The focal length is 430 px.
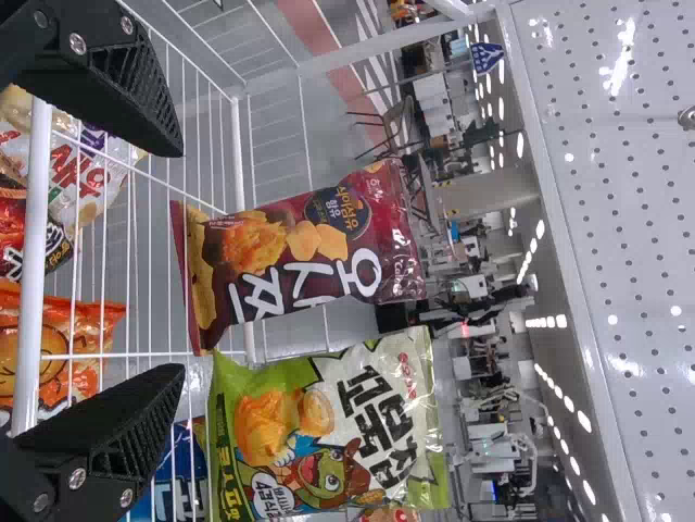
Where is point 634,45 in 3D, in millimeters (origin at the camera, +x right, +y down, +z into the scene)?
(275, -208, 413)

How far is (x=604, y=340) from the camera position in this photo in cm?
37.6

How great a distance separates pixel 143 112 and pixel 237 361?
1.242 feet

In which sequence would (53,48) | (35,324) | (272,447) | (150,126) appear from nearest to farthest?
(53,48), (150,126), (35,324), (272,447)

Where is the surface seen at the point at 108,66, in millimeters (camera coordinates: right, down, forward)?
(-62, -49, 108)

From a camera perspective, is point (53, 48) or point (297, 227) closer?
point (53, 48)

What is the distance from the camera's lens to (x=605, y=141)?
0.406 m

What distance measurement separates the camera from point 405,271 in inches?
17.39

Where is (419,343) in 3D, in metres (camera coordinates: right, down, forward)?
(0.067, 0.084, 0.423)

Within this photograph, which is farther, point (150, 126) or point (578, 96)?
point (578, 96)

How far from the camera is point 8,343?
426 mm

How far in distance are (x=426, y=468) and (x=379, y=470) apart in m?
0.048

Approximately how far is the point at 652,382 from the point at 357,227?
29.2cm

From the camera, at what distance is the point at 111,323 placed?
0.527m

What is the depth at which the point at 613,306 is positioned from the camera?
1.246 ft

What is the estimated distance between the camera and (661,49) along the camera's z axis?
1.327ft

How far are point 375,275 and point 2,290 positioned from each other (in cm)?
37.9

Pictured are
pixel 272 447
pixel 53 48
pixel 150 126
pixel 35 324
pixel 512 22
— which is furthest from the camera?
pixel 512 22

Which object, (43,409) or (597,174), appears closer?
(597,174)

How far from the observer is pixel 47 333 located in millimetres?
450

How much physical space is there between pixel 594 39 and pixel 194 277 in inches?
18.25

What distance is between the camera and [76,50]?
0.321 feet
